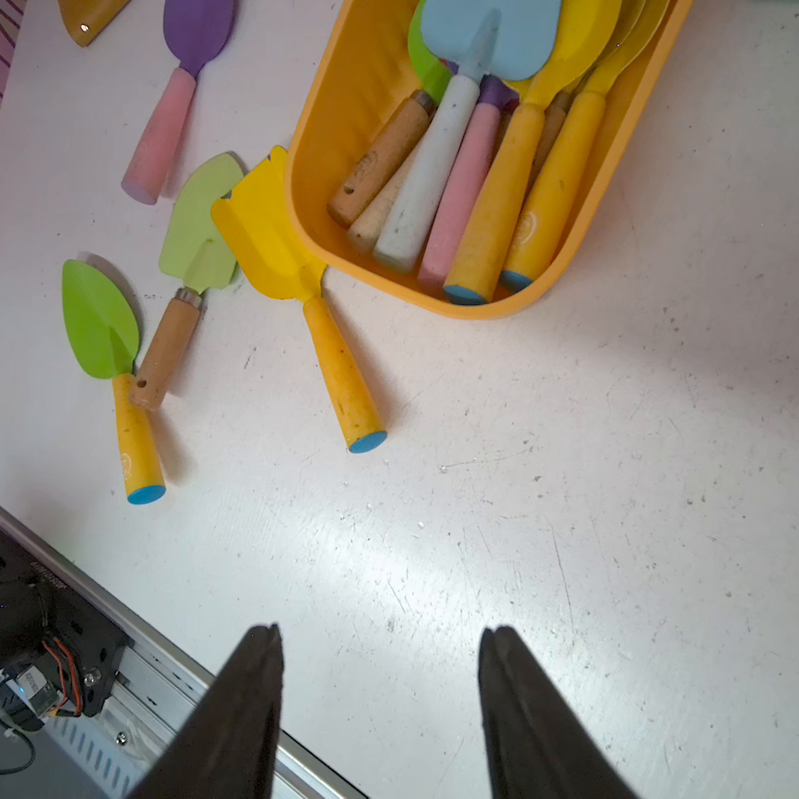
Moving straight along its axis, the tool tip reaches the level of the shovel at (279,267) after 27 cm.
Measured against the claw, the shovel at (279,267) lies left.
